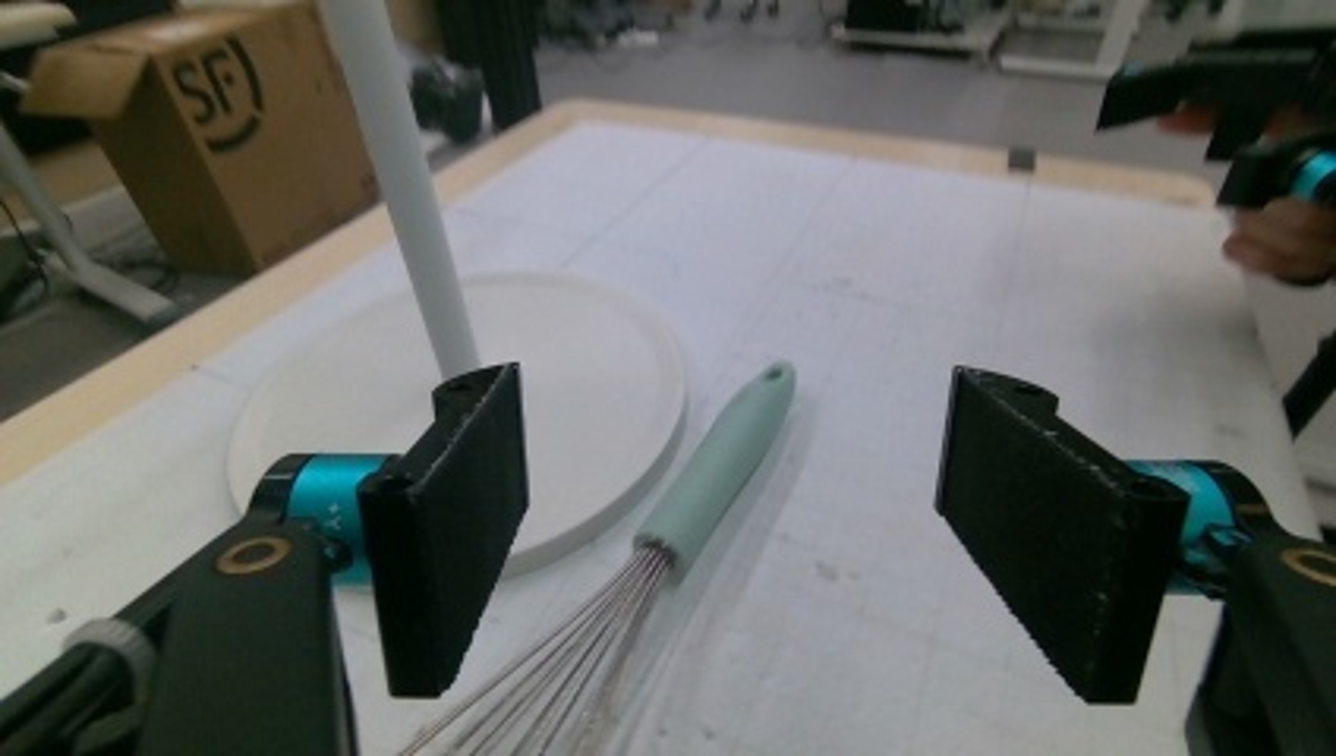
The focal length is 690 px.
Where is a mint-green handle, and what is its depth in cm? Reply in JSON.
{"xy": [738, 436], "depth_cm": 27.8}
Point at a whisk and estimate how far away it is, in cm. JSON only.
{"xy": [540, 710], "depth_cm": 21.7}
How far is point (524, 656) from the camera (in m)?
0.225
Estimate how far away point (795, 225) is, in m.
0.461
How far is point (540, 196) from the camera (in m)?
0.509
